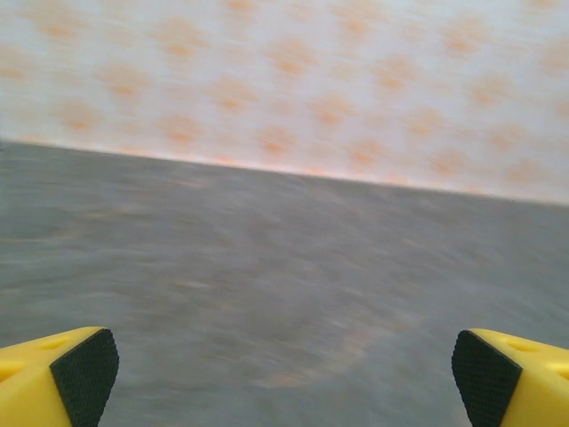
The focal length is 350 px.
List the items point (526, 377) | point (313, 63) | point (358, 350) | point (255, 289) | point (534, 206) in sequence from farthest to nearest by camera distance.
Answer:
point (534, 206), point (313, 63), point (255, 289), point (358, 350), point (526, 377)

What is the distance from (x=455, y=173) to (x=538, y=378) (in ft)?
1.911

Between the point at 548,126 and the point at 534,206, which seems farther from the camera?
the point at 534,206

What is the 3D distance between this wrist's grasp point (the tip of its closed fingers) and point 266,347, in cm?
24.8

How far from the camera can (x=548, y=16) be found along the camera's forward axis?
43.5 centimetres

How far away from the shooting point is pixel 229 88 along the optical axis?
474 mm

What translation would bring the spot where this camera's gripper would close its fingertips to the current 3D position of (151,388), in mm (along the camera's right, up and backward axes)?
(-106, -107, -189)

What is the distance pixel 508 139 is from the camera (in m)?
0.547

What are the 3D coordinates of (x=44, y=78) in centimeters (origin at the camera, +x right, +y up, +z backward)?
(-31.1, 17.9, -45.6)

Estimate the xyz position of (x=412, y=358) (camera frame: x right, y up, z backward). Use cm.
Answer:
(12.9, -14.2, -34.1)

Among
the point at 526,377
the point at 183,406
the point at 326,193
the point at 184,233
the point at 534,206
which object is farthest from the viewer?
the point at 534,206

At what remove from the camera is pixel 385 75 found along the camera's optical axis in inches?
18.61

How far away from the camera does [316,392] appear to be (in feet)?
0.990

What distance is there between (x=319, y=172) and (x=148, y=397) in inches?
15.22

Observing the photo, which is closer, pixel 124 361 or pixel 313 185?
pixel 124 361

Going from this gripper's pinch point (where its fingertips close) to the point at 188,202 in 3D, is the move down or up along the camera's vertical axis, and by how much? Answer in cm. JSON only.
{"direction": "up", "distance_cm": 5.0}

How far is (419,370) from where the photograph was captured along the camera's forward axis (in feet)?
1.091

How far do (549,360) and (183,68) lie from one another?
0.479 m

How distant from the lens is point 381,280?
40.9 cm

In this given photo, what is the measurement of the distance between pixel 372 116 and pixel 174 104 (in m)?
0.283

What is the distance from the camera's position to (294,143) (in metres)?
0.532

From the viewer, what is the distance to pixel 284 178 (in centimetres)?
52.8

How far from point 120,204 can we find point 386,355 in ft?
1.145

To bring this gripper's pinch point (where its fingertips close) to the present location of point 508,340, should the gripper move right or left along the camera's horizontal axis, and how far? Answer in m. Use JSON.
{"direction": "right", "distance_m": 0.052}

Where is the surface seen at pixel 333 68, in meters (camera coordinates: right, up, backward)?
(0.071, 0.194, -0.463)

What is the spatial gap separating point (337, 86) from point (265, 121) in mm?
112

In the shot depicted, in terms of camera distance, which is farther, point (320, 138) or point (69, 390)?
point (320, 138)
